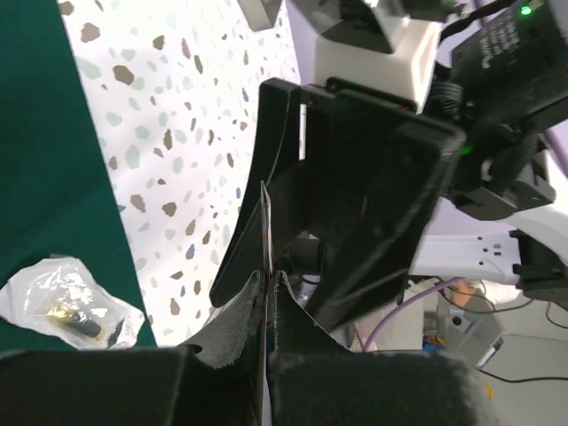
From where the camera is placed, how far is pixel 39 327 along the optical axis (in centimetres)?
22.3

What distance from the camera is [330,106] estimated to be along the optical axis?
16.5cm

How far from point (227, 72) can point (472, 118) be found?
332mm

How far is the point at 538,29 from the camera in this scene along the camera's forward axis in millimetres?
156

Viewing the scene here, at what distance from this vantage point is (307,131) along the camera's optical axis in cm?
18.6

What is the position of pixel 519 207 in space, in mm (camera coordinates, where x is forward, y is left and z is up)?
(253, -170, 6)

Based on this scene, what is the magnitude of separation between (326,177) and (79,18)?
0.23m

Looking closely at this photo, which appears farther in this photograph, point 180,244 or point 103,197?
point 180,244

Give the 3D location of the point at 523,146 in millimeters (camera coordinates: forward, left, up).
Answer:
(207, -142, 42)

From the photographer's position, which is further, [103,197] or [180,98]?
[180,98]

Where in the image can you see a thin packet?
[266,226]

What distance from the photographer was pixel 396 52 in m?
0.14

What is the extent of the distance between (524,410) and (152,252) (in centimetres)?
252.3

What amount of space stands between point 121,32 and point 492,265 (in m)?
0.48

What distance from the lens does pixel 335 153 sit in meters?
0.17

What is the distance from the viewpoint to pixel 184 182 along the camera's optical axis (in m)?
0.37

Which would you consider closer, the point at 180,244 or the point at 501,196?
the point at 501,196

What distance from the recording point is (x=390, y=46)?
0.14 meters
